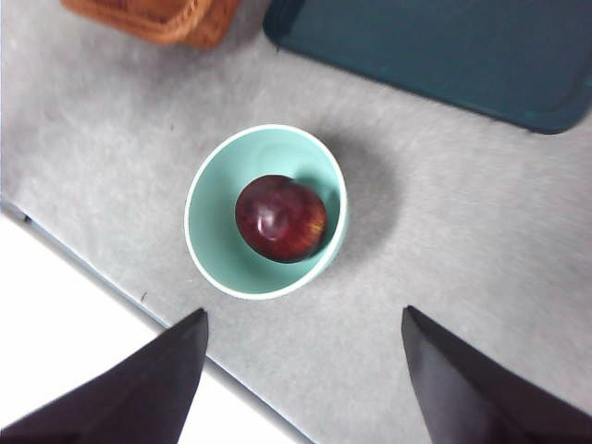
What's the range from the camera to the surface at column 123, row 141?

Approximately 16.3 inches.

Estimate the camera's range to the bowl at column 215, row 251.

About 12.0 inches.

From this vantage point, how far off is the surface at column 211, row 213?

It's 12.5 inches away.

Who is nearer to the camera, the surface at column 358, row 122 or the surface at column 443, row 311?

The surface at column 443, row 311 is closest.

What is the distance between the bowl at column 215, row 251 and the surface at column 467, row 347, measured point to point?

Estimated: 9.2 inches.

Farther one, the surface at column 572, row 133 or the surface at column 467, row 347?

It's the surface at column 572, row 133.

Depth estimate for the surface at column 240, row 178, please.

The camera is 13.0 inches from the surface at column 240, row 178.

